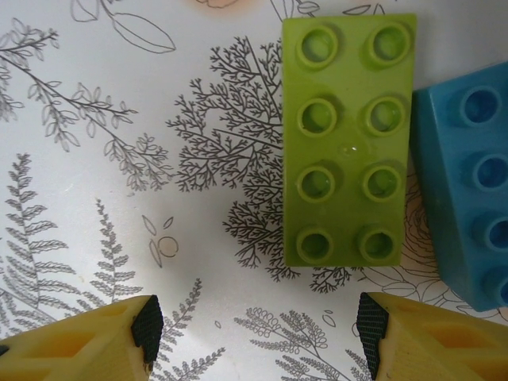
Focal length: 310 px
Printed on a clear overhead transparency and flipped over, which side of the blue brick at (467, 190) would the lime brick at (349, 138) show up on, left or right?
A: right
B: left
A
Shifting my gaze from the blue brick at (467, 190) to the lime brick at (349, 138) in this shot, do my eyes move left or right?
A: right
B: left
B
